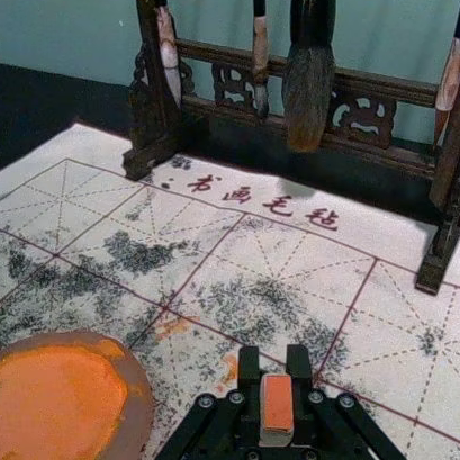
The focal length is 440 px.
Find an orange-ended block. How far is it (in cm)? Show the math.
Pixel: (278, 385)
Edge pixels: (277, 374), (278, 431)
Span in pixels = √((278 - 277)² + (431 - 374)²) = 57 px
Physical span ≈ 1.7 cm
Depth = focal length × physical span / span in pixels = 440 × 1.7 / 57 = 13.1 cm
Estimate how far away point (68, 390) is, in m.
0.213
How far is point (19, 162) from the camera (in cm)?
41.4
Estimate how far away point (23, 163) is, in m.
0.412
